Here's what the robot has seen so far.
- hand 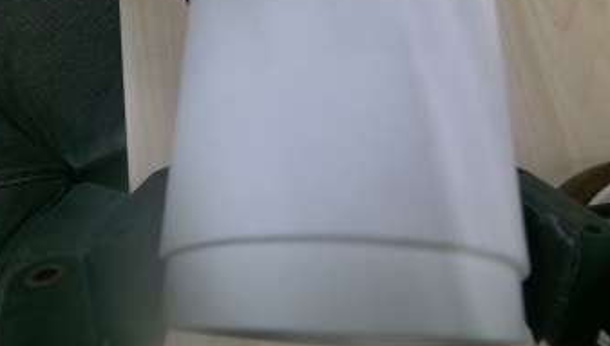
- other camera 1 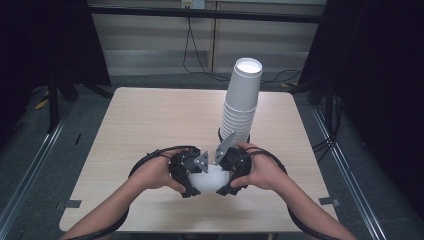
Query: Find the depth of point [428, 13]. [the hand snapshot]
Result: Around 6.5 cm.
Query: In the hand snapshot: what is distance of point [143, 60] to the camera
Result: Around 21.7 cm.
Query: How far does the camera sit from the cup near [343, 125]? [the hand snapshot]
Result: Around 6.2 cm.
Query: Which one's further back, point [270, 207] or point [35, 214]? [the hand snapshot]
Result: Point [35, 214].
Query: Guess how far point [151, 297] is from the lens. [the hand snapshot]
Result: Around 7.0 cm.
